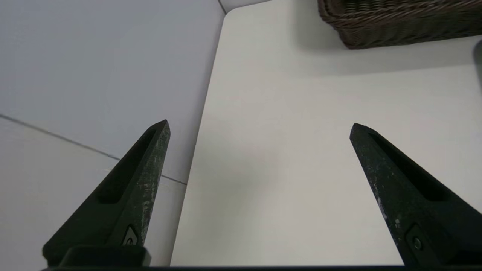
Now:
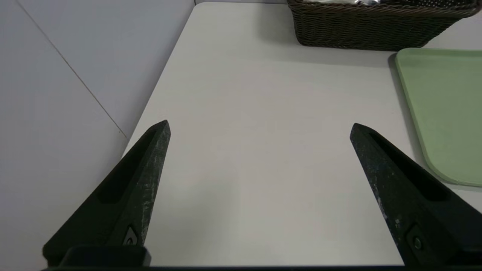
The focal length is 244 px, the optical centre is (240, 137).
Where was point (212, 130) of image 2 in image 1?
[260, 174]
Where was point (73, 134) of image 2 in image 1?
hidden
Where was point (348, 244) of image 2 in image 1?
out of view
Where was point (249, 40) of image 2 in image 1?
[288, 54]
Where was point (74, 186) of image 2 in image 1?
[152, 244]
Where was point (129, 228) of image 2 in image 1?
on the gripper
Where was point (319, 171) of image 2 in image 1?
[376, 221]
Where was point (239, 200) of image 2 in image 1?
[292, 253]
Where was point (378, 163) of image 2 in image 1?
on the gripper
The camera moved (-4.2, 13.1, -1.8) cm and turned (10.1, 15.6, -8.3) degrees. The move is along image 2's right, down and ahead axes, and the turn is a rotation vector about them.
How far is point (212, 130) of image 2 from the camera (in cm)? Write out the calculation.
Same point in image 1: (260, 174)
Lens distortion: small
Corrected for the turn = (260, 174) rotated by (-10.1, -15.6, 8.3) degrees = (183, 219)
Disparity in y = 219 - 130 = 89 px
Pixels from centre = 219 - 137 = 82 px
Depth = (focal length · move down - pixels from centre · move ahead) / disparity = (244 · 13.1 - 82 · (-1.8)) / 89 = (3196.4 - (-147.6)) / 89 = 3344 / 89 = 37.6 cm
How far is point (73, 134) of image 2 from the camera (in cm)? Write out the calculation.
Same point in image 1: hidden, so can't triangulate
Depth ≈ 29.0 cm
